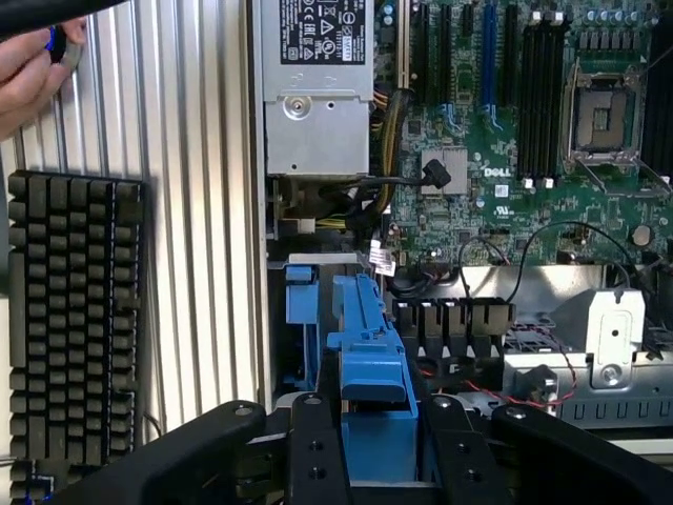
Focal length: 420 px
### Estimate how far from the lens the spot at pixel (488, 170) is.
41.0cm

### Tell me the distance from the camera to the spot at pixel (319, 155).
25.8cm

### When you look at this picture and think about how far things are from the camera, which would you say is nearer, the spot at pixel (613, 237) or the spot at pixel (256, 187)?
the spot at pixel (256, 187)

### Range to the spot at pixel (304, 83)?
25.1cm

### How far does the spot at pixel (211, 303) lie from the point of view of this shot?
44.2cm

